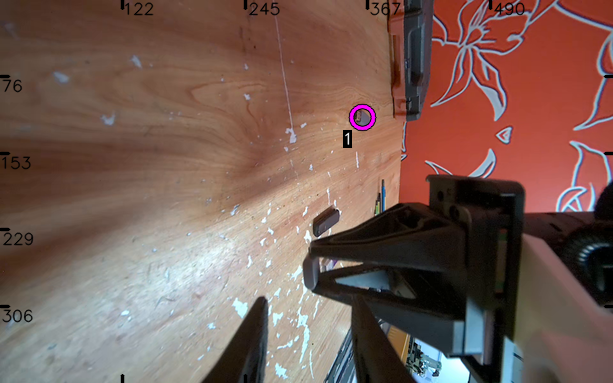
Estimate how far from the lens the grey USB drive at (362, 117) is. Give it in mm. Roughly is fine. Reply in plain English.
The picture puts the grey USB drive at (362, 117) at a depth of 327 mm.
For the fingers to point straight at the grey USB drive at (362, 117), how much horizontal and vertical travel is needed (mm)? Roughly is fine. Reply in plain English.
Getting the TCP in line with the grey USB drive at (362, 117) takes 80 mm right and 26 mm up.
